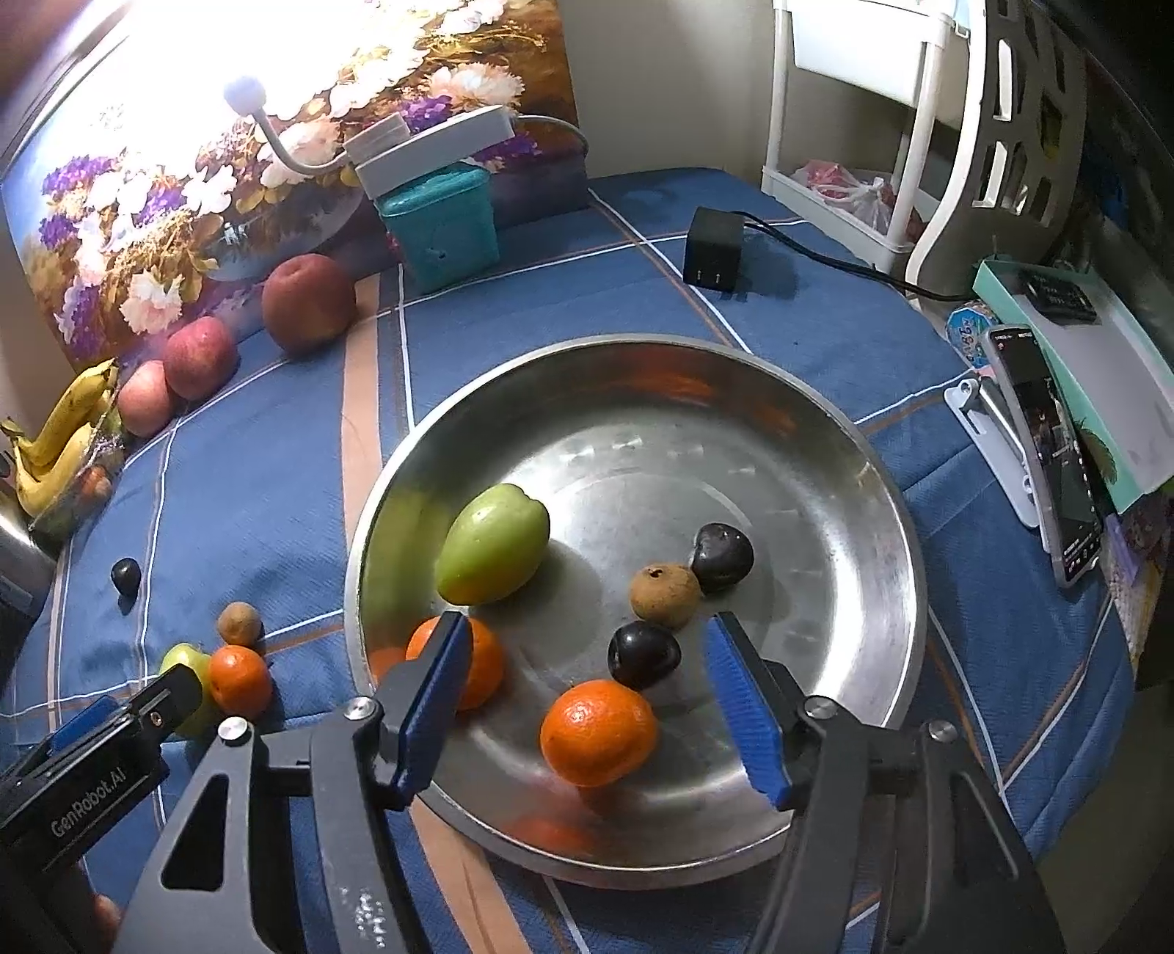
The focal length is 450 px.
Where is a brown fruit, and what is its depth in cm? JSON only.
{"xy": [666, 591], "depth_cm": 16.1}
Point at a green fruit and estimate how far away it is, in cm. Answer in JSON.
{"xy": [495, 544], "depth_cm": 16.4}
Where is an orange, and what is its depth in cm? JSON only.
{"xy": [596, 733], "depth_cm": 12.7}
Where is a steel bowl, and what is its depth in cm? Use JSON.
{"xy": [650, 439], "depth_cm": 22.2}
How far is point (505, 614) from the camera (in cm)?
18.5
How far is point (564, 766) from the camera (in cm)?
12.7
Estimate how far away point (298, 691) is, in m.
0.17
